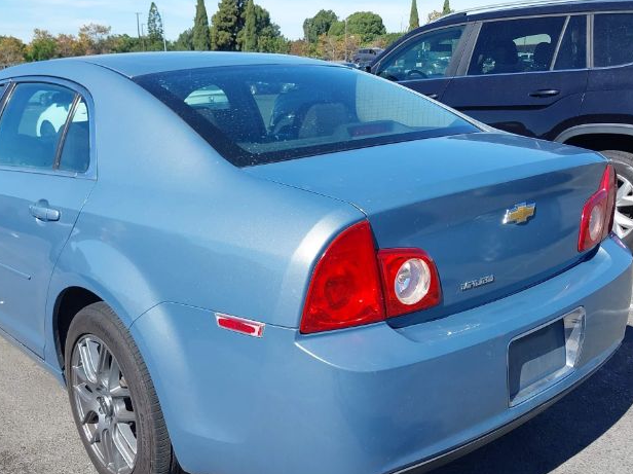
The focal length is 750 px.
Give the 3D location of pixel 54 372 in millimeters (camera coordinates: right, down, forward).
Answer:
(-1119, 581, 3126)

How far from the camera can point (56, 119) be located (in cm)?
318

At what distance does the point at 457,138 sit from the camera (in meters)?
2.96

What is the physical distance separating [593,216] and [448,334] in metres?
1.00

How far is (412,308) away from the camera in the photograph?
2188mm

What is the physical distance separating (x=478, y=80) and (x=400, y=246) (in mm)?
4589

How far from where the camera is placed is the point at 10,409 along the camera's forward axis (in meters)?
3.51

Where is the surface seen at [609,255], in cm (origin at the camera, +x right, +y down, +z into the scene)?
(113, 7, 296)

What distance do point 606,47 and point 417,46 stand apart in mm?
1770

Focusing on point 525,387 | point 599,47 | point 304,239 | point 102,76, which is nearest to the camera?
point 304,239

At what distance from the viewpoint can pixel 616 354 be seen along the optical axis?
4.10 m

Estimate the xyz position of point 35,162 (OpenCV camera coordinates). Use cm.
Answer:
(-122, -32, 320)

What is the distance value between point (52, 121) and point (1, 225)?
523mm

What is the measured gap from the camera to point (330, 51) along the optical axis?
60.9 metres

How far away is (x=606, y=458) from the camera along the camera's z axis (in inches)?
120

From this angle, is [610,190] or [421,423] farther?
[610,190]

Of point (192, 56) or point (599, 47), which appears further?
point (599, 47)

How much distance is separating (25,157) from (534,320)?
2273 millimetres

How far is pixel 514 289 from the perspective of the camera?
251 cm

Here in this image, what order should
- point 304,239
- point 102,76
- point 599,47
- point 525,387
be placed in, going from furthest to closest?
point 599,47
point 102,76
point 525,387
point 304,239

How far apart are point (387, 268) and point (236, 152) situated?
2.27 feet

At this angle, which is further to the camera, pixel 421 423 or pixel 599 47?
pixel 599 47

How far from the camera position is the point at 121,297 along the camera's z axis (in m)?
2.47
